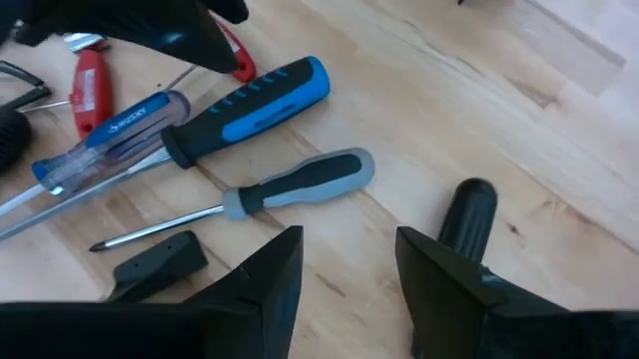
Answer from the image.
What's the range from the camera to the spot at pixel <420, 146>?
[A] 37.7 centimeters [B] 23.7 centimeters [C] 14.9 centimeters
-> B
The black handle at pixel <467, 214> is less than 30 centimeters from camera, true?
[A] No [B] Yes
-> B
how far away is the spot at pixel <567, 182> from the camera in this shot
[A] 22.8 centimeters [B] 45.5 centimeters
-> A
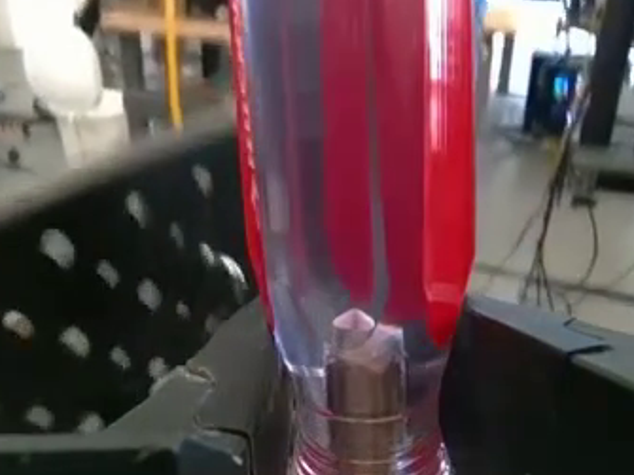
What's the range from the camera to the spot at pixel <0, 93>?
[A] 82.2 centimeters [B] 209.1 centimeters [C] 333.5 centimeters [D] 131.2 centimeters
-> C
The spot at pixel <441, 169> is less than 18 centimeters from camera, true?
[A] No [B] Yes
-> B
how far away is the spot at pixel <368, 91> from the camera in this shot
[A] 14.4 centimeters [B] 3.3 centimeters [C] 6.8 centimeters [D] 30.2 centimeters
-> C
